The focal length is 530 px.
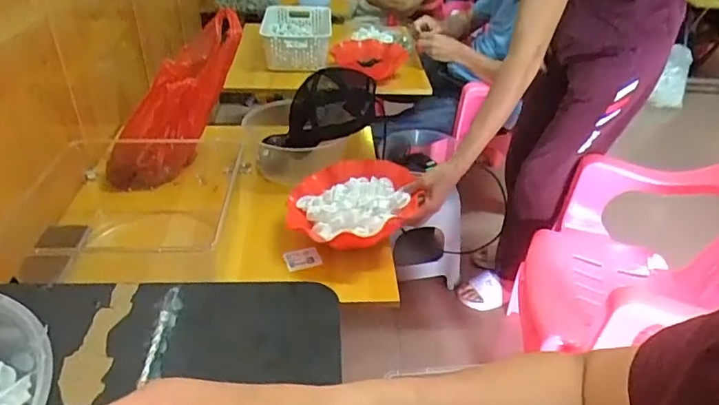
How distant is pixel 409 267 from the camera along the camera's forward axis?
5.053ft

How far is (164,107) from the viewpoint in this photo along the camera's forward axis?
111.3 cm

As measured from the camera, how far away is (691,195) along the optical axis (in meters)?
1.156

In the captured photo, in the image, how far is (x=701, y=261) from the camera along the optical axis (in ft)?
3.730

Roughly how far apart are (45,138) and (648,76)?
1.207 meters

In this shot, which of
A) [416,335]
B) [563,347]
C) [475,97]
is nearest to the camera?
[563,347]

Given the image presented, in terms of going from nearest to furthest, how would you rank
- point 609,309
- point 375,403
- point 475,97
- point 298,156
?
1. point 375,403
2. point 609,309
3. point 298,156
4. point 475,97

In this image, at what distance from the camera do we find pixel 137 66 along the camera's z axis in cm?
175.1

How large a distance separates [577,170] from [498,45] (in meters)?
0.832

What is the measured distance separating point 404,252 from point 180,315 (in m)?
1.089

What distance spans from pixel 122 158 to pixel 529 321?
0.967 meters

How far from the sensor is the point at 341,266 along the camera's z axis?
0.905 metres

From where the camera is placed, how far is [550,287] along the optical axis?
118.0 centimetres

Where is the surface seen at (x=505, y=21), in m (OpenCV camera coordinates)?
(0.496, -0.616, 1.793)

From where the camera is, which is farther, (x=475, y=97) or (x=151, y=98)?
(x=475, y=97)

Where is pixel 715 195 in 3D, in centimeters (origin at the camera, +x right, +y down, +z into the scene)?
(77.4, -1.6, 114.5)

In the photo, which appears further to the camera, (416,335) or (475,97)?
(475,97)

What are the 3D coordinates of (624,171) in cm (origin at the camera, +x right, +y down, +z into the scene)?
(60.1, -7.1, 119.1)

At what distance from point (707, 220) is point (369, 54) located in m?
1.244

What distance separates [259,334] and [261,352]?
0.017 metres

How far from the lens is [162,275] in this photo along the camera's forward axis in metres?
0.727

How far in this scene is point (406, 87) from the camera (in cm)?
171.6
